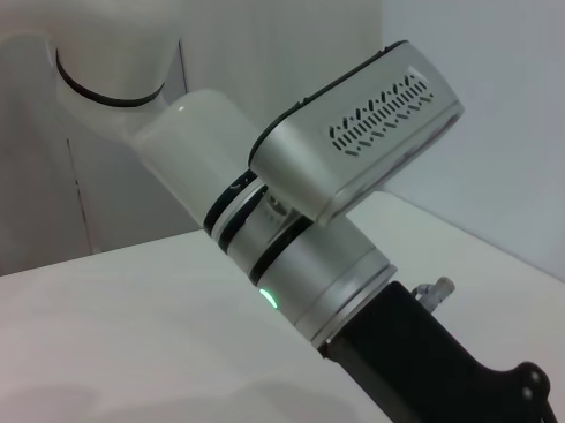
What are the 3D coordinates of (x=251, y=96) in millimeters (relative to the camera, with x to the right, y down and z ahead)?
(-72, -273, 1644)

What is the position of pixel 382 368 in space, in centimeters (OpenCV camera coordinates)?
(4.5, 7.1, 31.6)

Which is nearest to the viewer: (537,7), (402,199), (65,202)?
(537,7)

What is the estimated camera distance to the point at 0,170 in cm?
182.4

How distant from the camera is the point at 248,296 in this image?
0.66 m

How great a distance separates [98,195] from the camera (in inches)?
77.30

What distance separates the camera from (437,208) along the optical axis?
0.80 metres

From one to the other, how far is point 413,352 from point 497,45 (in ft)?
1.40

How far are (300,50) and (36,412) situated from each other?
1.01 metres

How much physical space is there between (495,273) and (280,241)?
387 mm

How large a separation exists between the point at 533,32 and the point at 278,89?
3.069ft

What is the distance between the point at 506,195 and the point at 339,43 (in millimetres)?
644

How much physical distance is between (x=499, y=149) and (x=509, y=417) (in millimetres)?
416

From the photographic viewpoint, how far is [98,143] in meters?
1.92

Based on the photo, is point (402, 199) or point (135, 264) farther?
point (402, 199)

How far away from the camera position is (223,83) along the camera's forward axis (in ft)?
5.88

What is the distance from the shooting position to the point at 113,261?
2.468 feet

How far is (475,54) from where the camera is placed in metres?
0.69

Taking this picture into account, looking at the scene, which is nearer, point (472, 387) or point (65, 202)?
point (472, 387)

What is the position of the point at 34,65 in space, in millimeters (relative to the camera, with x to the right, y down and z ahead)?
(-620, -367, 1774)

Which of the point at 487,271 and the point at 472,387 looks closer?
the point at 472,387

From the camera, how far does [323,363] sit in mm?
549

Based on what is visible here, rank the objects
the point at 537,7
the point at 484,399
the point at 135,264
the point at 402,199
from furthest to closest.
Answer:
the point at 402,199, the point at 135,264, the point at 537,7, the point at 484,399
